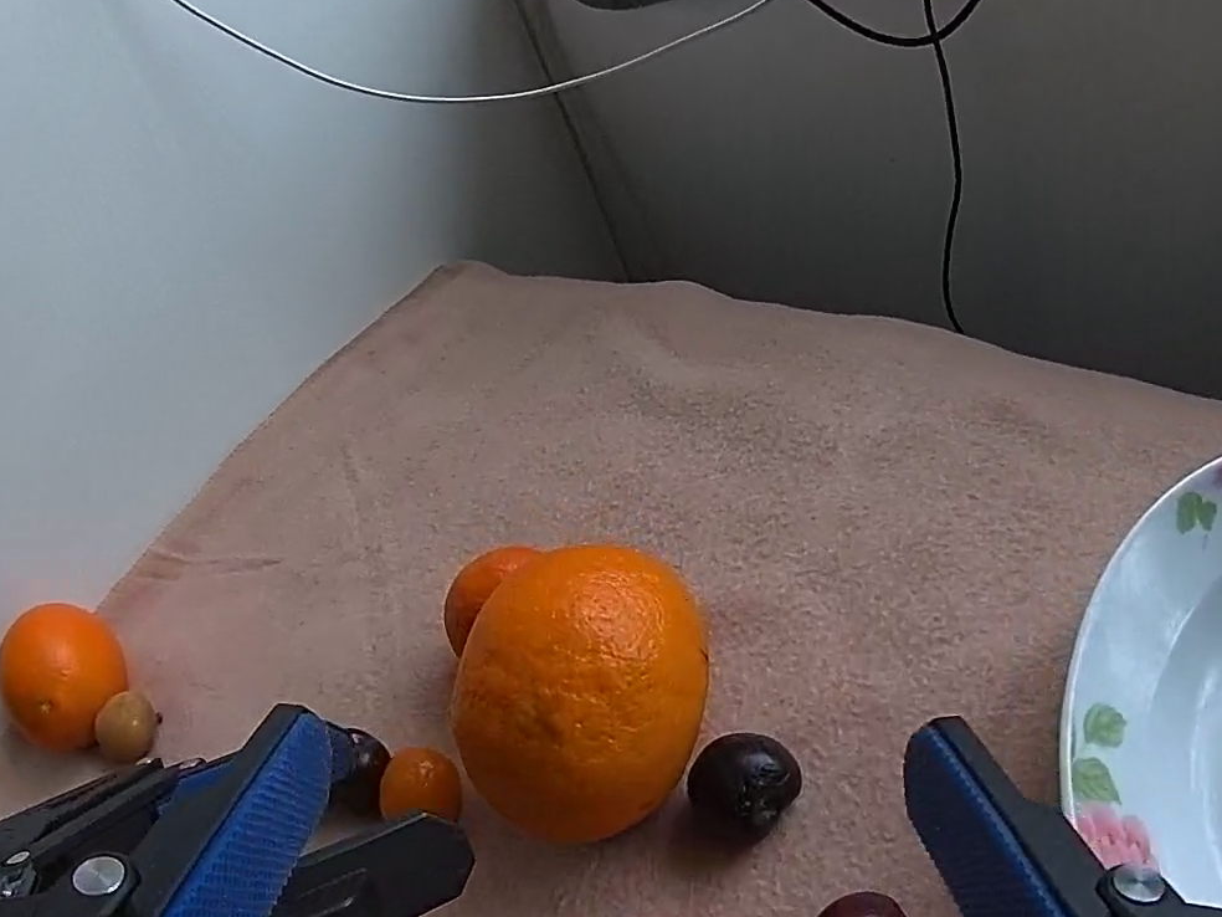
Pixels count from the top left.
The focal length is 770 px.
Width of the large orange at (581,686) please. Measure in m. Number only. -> 0.053
